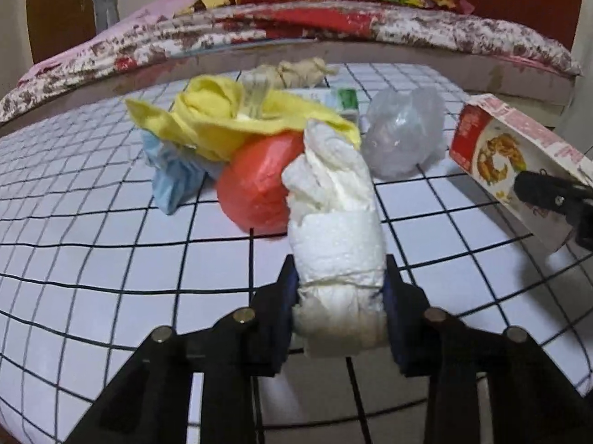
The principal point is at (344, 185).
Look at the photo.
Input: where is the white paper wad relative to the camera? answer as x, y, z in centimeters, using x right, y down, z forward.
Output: (-0.2, 0.9, 10.2)
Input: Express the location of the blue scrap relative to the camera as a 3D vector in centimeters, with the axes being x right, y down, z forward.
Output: (-12.0, -0.7, 17.8)
